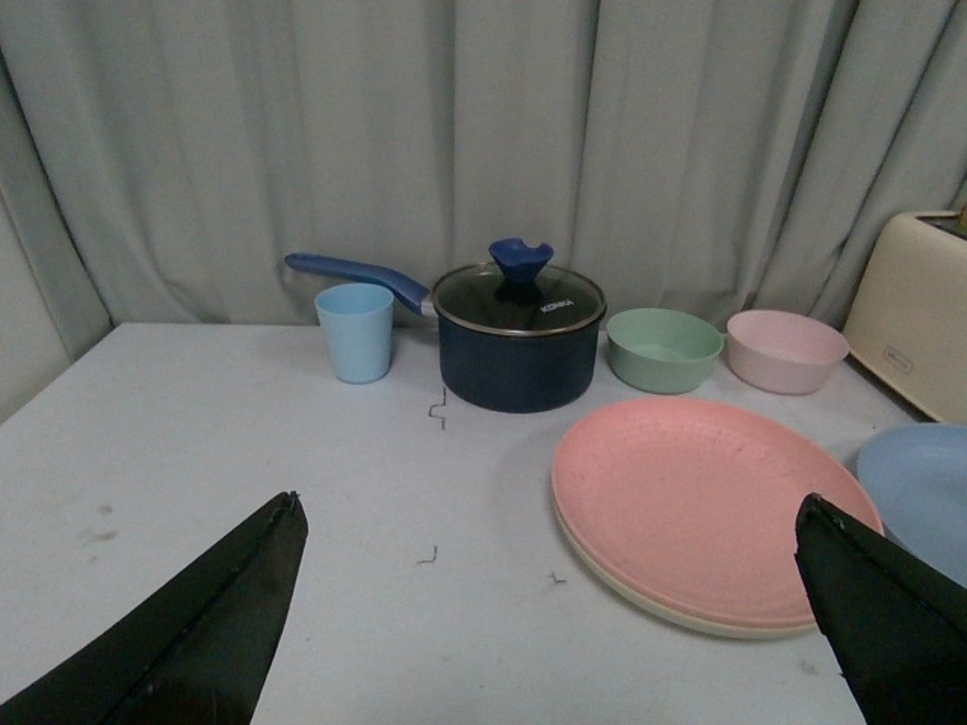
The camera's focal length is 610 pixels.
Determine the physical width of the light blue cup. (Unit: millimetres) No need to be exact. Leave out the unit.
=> 63
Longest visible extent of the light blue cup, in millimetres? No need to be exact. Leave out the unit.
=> 102
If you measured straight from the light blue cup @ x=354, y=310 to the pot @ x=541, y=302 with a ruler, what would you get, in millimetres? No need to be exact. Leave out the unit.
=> 195
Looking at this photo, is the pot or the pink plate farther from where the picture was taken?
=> pot
